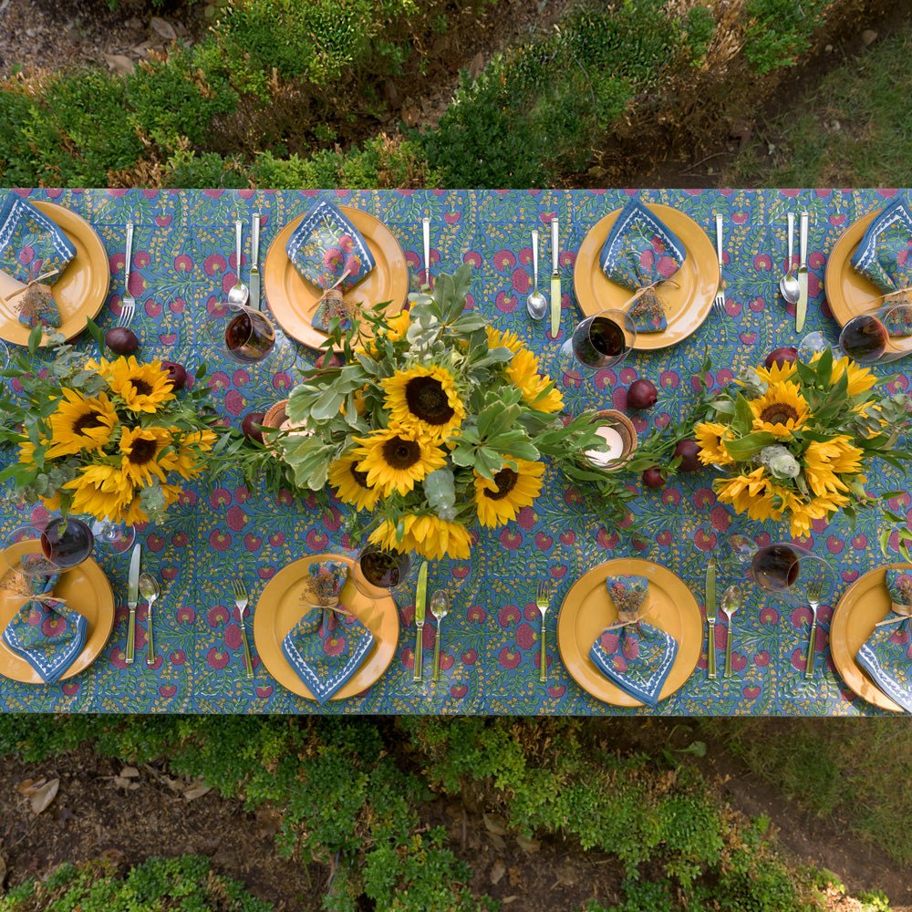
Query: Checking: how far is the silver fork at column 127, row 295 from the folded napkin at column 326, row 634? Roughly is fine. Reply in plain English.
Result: My estimate is 0.8 meters.
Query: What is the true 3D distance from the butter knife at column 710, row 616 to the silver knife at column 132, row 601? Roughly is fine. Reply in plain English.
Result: Somewhere around 1.1 meters.
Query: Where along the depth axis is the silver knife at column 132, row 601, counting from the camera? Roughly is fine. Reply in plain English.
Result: 1.4 meters, roughly.
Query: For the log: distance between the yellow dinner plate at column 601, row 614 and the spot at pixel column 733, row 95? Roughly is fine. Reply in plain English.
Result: Close to 1.5 meters.
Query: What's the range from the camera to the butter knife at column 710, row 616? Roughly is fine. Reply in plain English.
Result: That's 1.4 meters.
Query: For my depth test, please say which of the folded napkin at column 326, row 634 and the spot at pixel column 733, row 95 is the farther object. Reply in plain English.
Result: The spot at pixel column 733, row 95, by depth.
